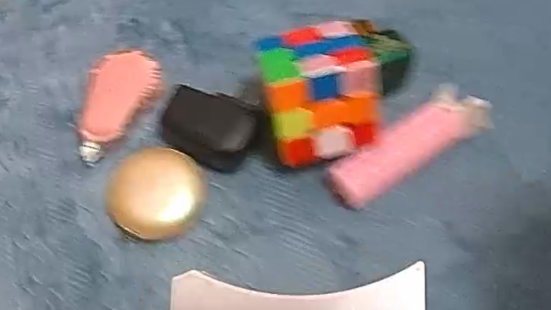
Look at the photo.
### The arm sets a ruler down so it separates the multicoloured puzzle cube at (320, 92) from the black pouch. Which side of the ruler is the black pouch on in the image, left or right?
left

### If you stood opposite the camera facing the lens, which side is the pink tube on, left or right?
left

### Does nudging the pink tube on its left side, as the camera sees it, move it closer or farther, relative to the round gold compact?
farther

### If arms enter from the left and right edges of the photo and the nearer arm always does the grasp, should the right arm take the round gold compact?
no

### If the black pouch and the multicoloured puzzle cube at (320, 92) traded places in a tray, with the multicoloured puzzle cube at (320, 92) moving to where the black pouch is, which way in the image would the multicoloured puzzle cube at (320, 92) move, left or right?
left

